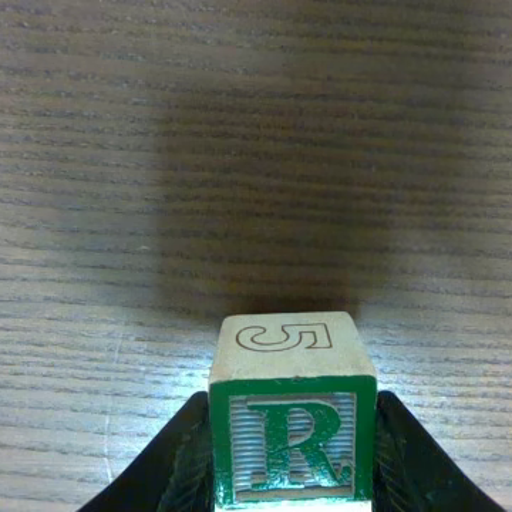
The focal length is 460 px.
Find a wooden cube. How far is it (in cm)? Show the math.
Position in the image: (292, 425)
Endpoints: (209, 411), (374, 411)
Apparent size = 374 - 209 = 165 px
Actual size ≈ 3.0 cm
Distance = focal length · actual size / apparent size = 460 · 3.0 / 165 = 8.4 cm
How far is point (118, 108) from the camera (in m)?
0.105
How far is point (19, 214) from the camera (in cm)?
10.9
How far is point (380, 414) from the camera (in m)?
0.083
